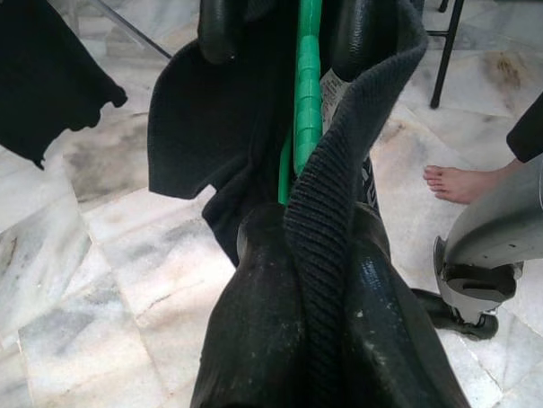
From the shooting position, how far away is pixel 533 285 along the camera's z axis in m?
0.755

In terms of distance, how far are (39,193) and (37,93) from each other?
0.339 m

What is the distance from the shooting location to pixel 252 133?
160 mm

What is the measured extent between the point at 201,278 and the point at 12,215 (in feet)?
2.090

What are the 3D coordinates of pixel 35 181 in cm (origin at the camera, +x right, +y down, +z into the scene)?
(-71.6, -6.7, 110.8)

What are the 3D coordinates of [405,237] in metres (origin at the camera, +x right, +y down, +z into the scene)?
(0.323, 0.081, 0.863)

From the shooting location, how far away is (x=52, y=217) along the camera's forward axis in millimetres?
1038

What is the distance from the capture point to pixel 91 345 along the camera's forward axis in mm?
848

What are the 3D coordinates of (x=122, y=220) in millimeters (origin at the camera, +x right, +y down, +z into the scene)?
(-405, 45, 992)

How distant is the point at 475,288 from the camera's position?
431 millimetres

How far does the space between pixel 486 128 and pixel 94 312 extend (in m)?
1.149

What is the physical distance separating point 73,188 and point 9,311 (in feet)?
1.185

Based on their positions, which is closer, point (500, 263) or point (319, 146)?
point (319, 146)

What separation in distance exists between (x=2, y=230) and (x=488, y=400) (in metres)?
1.279

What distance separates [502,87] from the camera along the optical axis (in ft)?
3.490

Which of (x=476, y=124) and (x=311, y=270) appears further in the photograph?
(x=476, y=124)

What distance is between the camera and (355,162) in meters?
0.068

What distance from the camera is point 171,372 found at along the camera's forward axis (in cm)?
78.8

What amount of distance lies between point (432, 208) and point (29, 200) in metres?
1.134

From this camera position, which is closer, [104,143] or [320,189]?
[320,189]

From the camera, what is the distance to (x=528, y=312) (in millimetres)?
733

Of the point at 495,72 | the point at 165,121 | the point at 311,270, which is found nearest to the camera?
the point at 311,270

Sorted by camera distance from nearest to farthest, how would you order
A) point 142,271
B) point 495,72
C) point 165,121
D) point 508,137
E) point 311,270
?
point 311,270 < point 165,121 < point 508,137 < point 142,271 < point 495,72
